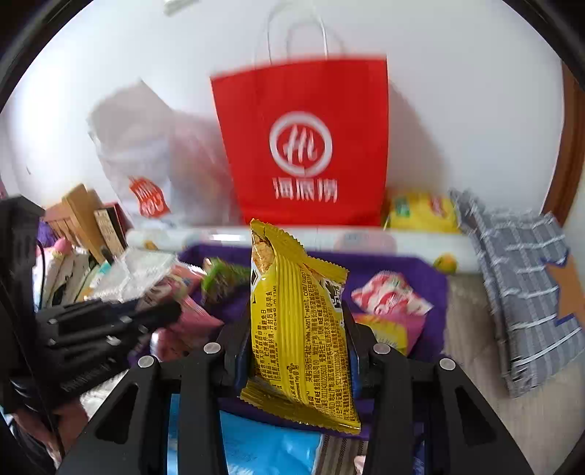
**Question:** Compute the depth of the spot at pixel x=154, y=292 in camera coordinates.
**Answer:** 14.9 cm

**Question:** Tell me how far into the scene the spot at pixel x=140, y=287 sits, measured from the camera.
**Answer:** 31.8 cm

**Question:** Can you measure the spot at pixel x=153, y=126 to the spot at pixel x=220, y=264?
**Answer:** 24.5 cm

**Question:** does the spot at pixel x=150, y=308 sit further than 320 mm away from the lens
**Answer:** No

